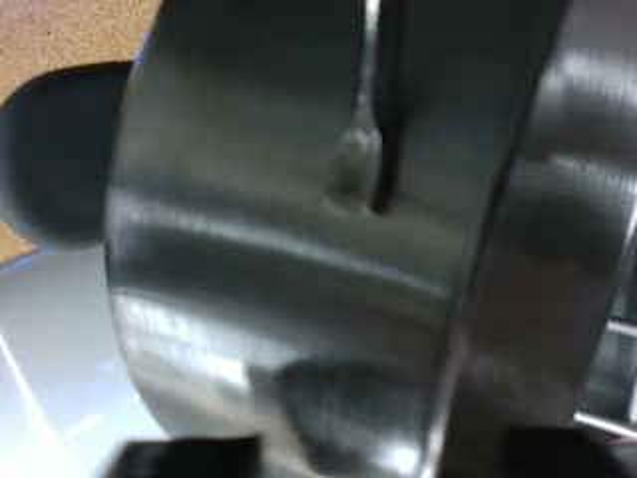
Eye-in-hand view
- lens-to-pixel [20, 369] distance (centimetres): 14.1
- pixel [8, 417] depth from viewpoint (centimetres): 14.1
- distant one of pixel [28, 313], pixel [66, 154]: pixel [28, 313]
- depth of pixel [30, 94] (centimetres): 11.9
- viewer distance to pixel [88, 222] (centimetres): 13.1
